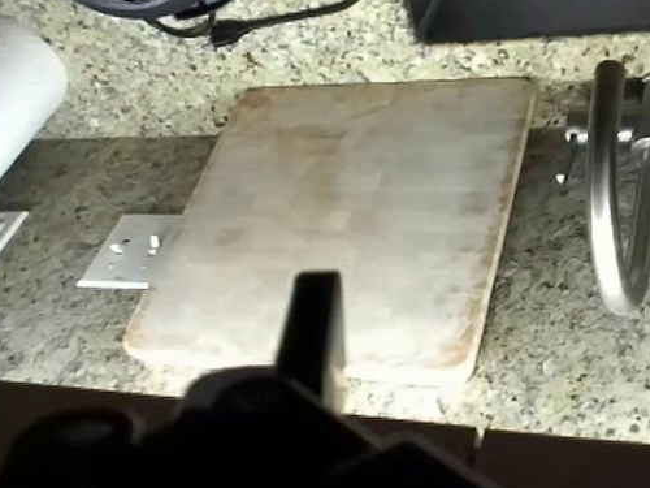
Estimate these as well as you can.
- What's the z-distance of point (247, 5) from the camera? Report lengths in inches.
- around 43.5 in
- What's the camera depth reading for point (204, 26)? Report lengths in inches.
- around 45.1 in
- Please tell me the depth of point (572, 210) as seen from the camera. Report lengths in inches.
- around 38.6 in
